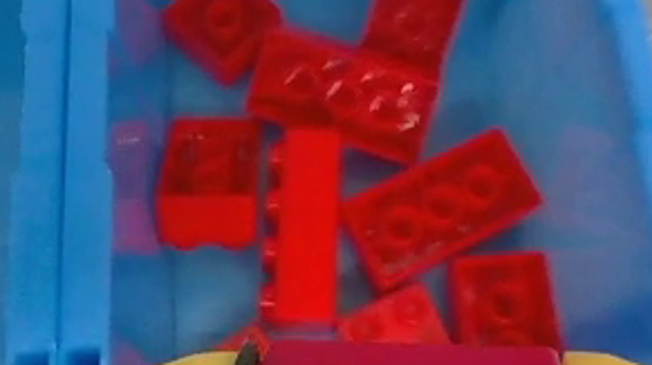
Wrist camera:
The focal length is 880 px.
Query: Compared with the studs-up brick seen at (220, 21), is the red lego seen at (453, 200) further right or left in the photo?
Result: right
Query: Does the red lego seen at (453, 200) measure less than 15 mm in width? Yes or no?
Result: no
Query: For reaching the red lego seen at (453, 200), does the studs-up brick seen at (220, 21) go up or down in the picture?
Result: down
